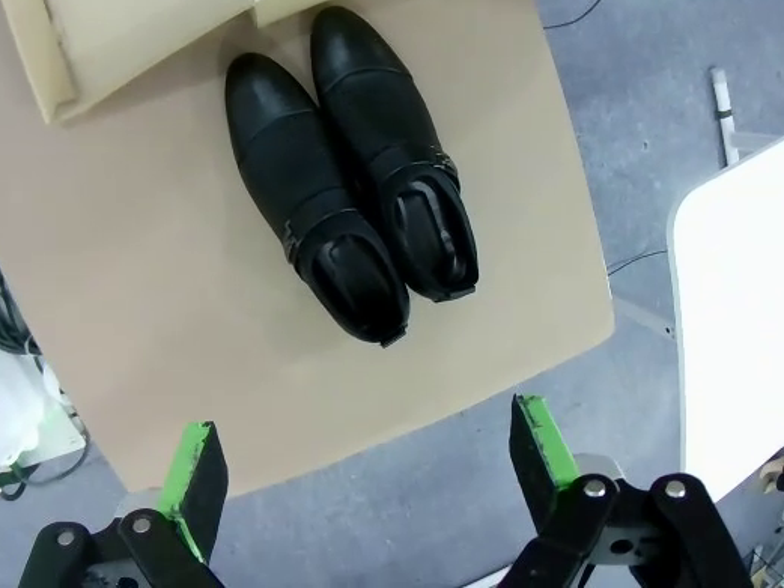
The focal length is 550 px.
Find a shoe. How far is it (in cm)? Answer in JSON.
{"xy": [289, 170], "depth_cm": 43.6}
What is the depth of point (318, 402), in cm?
54.9
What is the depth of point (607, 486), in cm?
9.3
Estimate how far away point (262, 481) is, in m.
0.56
